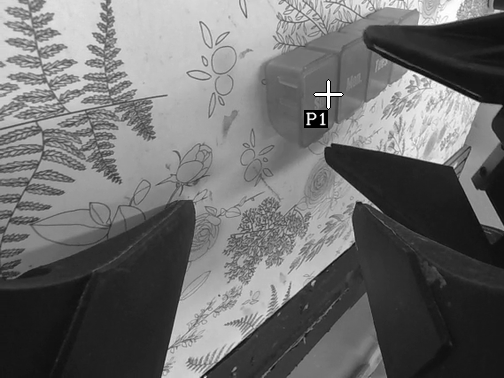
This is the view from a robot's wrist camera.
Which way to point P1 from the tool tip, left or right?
right
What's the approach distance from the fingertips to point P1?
approx. 4.6 cm
